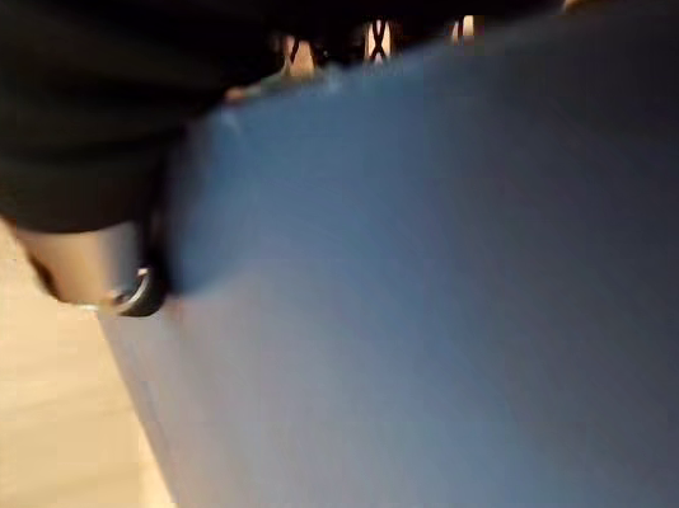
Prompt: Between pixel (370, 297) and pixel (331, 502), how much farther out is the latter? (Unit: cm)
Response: 2.3

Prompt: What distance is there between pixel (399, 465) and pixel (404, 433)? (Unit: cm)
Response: 0.8

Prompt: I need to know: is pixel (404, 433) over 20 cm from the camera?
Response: no

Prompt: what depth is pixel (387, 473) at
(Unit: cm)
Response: 7.3

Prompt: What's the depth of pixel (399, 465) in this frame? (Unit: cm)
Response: 7.0

